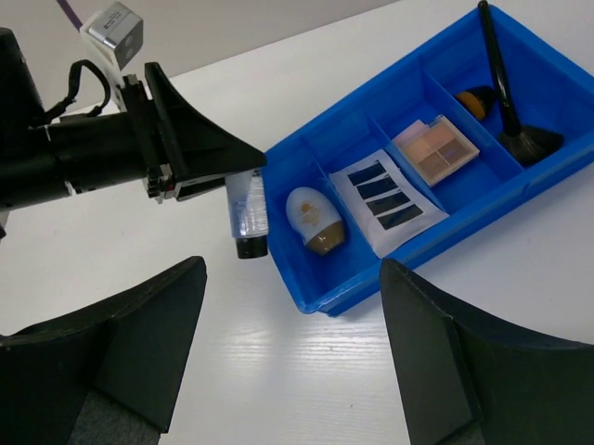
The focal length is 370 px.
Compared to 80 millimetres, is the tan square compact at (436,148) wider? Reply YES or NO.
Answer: NO
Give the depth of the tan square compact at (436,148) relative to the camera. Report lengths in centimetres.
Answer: 42.2 centimetres
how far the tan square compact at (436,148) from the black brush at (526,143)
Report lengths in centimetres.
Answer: 9.4 centimetres
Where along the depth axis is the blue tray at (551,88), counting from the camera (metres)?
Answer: 0.369 metres
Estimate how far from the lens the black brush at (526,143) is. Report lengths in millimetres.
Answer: 396 millimetres
